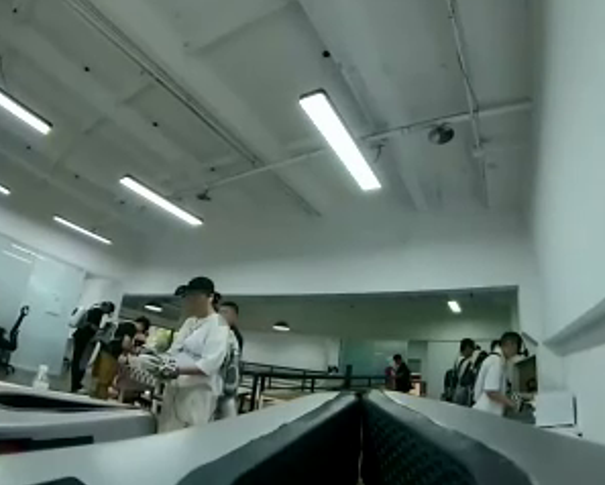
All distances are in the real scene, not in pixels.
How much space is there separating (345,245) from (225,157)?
194.1 cm

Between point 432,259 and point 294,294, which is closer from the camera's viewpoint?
point 432,259

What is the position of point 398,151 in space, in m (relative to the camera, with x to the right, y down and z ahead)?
(0.881, -0.864, 2.732)

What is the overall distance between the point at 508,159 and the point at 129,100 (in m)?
4.062

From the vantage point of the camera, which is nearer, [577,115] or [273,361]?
[577,115]

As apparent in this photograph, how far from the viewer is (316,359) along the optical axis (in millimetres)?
5184

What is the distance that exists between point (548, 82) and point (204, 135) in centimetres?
348.3

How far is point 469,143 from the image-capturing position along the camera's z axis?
2.446m

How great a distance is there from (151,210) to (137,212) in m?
0.494

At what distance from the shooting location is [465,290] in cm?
305.2

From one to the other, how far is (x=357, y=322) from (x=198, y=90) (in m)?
4.208

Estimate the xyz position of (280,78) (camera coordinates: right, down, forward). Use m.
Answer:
(-0.231, -1.405, 2.504)

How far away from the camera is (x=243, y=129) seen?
3.177m

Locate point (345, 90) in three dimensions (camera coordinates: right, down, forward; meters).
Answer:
(0.332, -1.307, 2.471)

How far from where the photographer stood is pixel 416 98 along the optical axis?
7.434ft

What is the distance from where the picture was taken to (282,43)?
2177 millimetres

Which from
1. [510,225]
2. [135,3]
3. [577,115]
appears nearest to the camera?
[577,115]

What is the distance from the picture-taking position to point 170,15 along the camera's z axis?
6.846ft

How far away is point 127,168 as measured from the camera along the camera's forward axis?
467.0cm

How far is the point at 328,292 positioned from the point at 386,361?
2.012m

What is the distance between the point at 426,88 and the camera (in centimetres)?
214.2

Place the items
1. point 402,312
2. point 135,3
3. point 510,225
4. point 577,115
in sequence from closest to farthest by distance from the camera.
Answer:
1. point 577,115
2. point 135,3
3. point 510,225
4. point 402,312

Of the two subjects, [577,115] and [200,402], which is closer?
[577,115]
